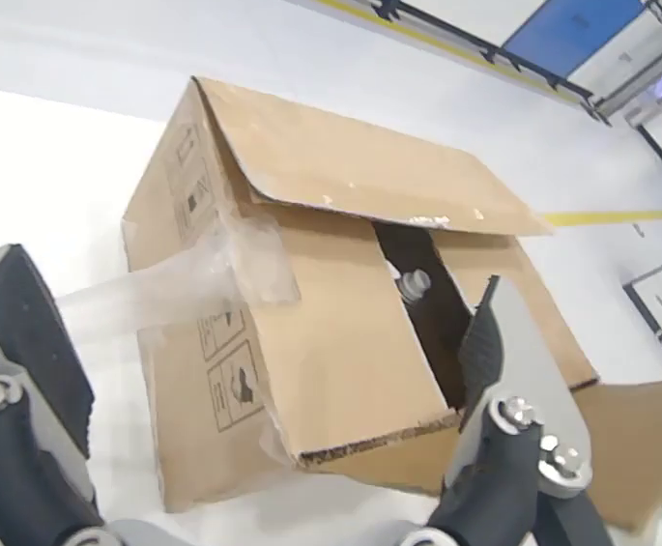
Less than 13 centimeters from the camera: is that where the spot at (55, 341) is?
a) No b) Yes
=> b) Yes
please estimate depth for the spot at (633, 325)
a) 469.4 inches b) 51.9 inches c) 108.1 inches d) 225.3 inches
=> c) 108.1 inches
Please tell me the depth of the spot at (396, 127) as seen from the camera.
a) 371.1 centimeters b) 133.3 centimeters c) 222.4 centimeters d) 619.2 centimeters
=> c) 222.4 centimeters
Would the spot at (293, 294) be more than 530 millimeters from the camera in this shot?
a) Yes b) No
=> b) No
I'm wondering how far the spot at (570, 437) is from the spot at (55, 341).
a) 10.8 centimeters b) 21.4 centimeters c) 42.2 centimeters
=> a) 10.8 centimeters
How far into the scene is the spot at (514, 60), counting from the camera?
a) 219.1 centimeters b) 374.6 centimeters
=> b) 374.6 centimeters
